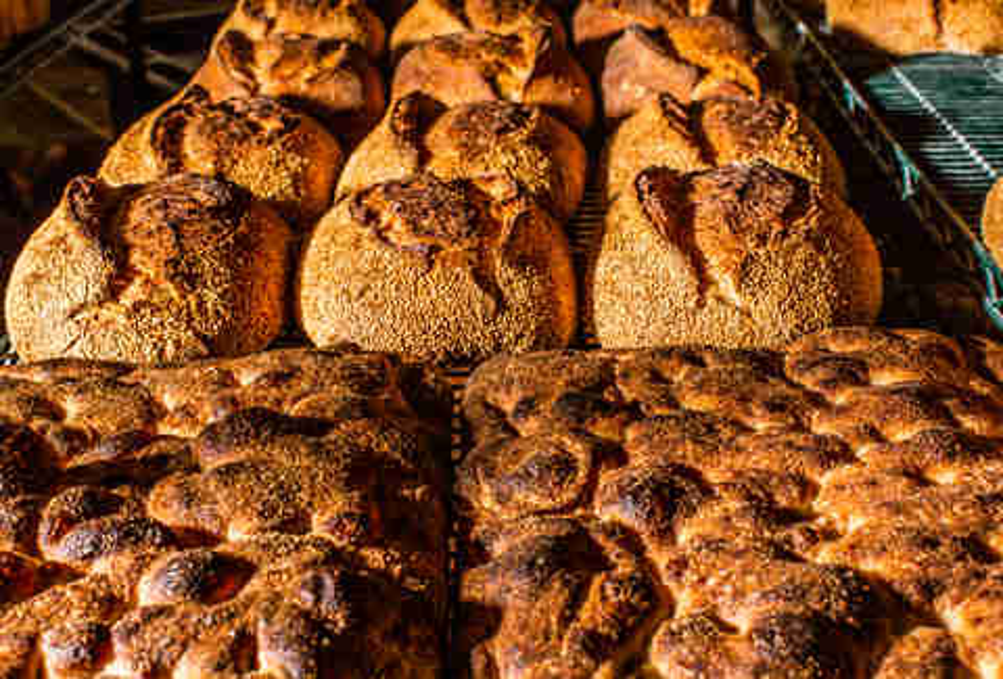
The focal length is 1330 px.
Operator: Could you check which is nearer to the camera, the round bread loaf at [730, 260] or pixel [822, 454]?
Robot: pixel [822, 454]
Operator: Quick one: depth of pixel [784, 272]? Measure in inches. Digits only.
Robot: 38.6
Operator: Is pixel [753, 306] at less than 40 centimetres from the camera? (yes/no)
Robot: no
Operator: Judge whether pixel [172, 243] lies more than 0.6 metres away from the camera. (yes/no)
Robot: yes
